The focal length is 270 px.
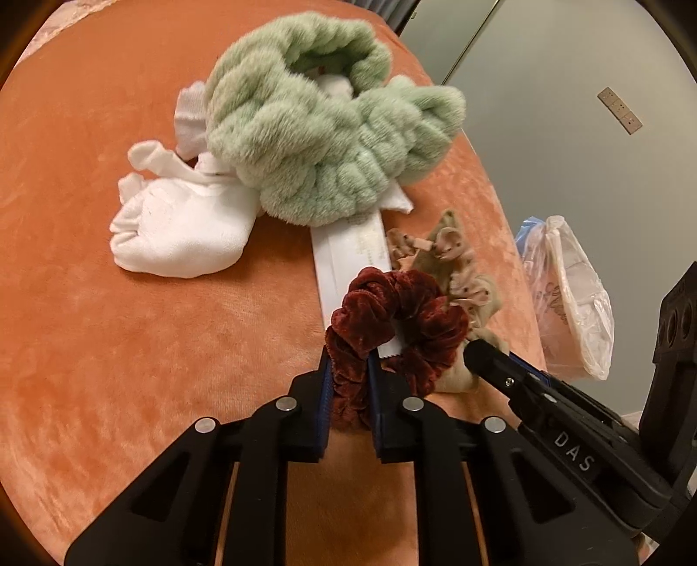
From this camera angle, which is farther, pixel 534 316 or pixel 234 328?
pixel 534 316

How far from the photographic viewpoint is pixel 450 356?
0.404 ft

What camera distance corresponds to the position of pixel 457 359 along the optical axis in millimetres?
143

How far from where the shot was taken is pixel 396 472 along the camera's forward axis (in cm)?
12.8

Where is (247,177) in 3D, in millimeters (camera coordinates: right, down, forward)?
(-48, -49, 113)

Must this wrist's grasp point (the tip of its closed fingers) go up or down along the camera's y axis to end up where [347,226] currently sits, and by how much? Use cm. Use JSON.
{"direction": "up", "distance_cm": 6.7}

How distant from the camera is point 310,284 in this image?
0.514 feet

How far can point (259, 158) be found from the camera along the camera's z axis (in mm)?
101

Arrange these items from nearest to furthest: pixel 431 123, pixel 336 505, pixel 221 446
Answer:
pixel 221 446 → pixel 336 505 → pixel 431 123

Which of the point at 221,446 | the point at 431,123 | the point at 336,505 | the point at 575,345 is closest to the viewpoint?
the point at 221,446

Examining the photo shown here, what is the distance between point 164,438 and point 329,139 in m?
0.163

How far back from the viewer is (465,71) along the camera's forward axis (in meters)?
1.308

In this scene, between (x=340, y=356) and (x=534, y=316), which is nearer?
(x=340, y=356)

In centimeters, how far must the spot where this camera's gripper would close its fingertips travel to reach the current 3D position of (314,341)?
2.4

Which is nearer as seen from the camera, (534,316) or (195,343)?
(195,343)

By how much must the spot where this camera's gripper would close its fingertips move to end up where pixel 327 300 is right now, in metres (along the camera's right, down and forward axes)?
(-0.012, -0.025, 0.021)

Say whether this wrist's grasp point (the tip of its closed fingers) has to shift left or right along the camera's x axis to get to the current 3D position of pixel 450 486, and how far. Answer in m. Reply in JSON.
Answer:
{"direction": "right", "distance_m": 0.024}

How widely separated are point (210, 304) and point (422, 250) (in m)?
0.123

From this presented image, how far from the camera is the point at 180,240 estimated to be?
113mm

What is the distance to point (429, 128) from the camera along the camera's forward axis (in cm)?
15.2

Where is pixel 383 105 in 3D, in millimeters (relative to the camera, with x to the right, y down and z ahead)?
(18, -97, 123)

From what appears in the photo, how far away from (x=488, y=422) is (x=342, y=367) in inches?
2.49

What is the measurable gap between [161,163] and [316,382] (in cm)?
15.1

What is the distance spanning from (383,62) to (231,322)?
20.3 cm

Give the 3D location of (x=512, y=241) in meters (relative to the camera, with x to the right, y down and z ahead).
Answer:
(0.202, -0.051, 0.286)

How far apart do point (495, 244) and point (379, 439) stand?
0.252 meters

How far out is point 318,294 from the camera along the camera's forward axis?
0.156 metres
